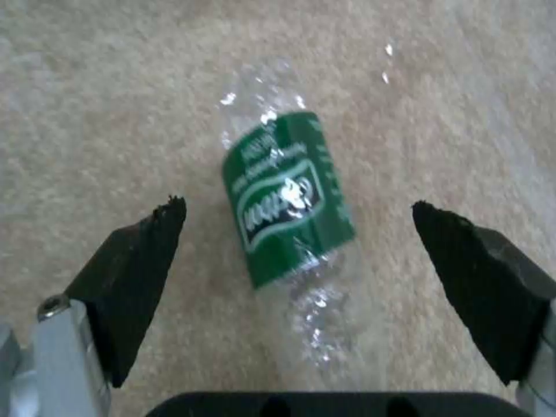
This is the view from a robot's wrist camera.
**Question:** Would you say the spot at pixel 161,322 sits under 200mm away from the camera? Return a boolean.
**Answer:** True

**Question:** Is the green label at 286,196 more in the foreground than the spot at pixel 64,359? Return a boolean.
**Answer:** False

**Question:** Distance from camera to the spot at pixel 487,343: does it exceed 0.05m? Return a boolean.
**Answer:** True

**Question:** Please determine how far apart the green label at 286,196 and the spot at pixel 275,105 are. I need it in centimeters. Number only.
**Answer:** 9.5

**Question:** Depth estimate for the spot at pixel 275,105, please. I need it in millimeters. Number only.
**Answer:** 210

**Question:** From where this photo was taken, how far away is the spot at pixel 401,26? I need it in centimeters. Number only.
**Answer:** 29.1

